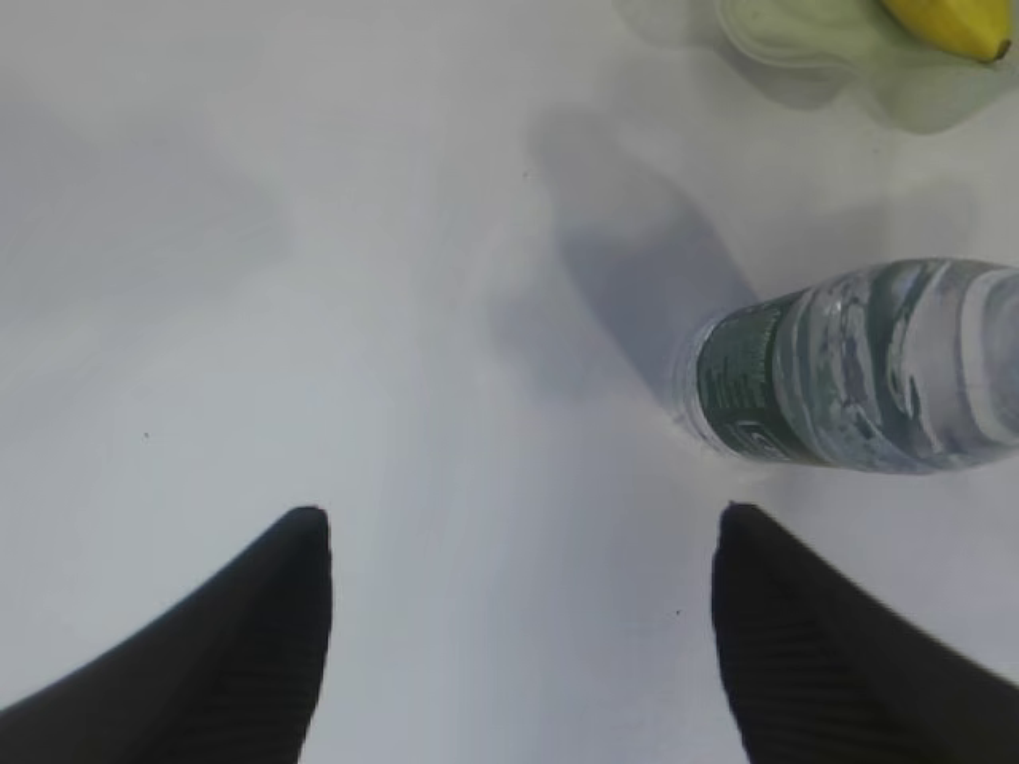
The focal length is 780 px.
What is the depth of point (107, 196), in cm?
27.2
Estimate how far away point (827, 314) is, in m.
0.21
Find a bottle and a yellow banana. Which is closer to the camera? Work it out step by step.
Bottle: at (882, 370), depth ~ 19.1 cm
Yellow banana: at (964, 27), depth ~ 31.5 cm
Depths: 19.1 < 31.5
Closer: bottle
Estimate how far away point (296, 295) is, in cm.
28.0
